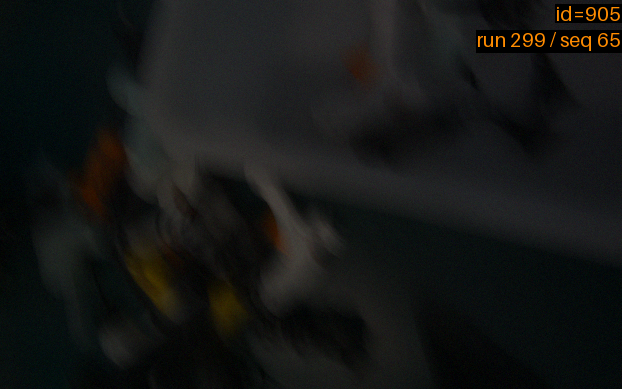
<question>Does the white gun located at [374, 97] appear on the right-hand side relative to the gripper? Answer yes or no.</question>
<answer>Yes</answer>
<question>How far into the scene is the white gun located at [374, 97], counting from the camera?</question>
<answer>Approximately 212 millimetres</answer>
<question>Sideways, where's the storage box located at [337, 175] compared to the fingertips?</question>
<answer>9 millimetres right</answer>
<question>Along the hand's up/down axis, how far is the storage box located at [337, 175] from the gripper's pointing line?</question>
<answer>41 millimetres up</answer>
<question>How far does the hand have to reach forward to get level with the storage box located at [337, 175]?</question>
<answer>Approximately 46 millimetres</answer>
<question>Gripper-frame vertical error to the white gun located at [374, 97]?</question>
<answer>66 millimetres up</answer>
